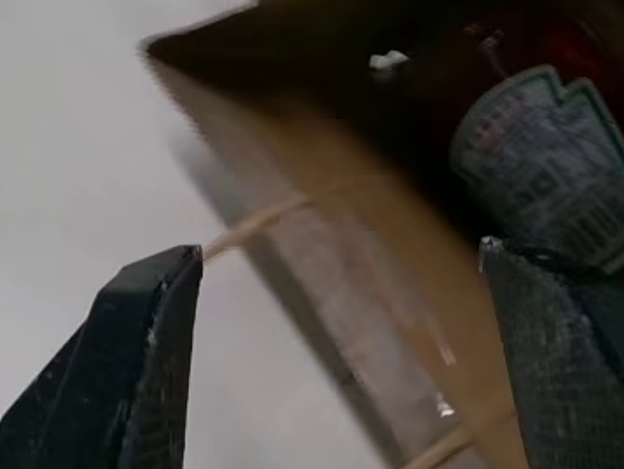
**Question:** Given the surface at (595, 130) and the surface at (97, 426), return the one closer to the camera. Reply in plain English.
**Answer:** The surface at (97, 426) is the nearer one.

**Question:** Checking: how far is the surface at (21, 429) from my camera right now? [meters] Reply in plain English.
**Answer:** It's 0.063 m away.

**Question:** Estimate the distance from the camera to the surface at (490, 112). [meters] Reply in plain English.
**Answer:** That's 0.211 m.

